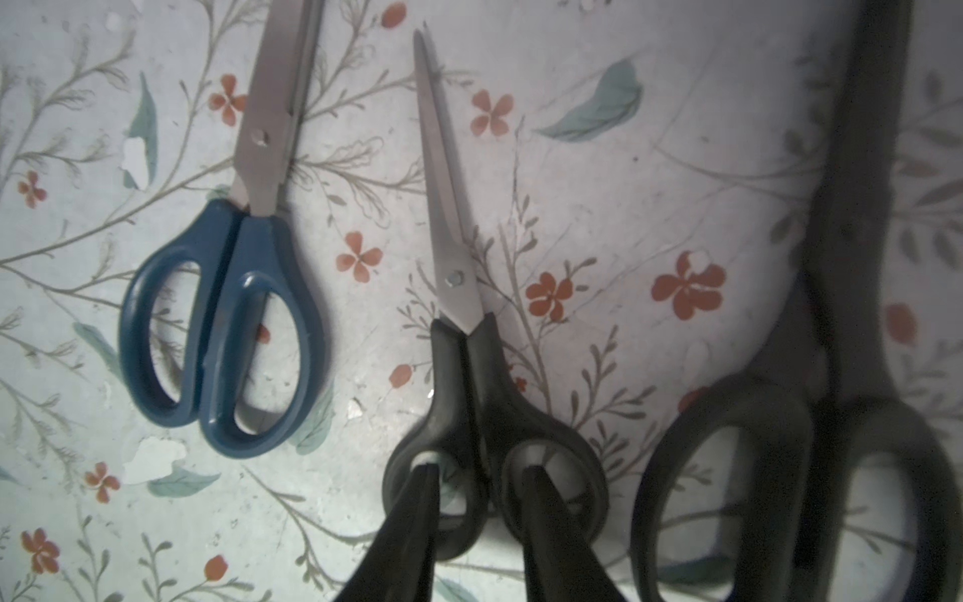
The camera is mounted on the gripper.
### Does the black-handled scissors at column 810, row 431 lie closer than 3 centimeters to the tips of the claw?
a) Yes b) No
b

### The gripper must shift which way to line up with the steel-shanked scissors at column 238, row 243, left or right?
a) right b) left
b

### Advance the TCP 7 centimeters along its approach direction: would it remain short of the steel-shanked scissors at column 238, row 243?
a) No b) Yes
a

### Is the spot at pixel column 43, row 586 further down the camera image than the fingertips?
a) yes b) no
a

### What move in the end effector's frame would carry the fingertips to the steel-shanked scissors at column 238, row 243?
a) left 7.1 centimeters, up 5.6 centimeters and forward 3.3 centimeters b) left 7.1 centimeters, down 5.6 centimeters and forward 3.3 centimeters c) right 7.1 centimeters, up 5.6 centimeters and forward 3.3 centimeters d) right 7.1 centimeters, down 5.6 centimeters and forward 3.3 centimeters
a

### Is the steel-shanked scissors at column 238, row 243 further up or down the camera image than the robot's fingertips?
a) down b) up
b

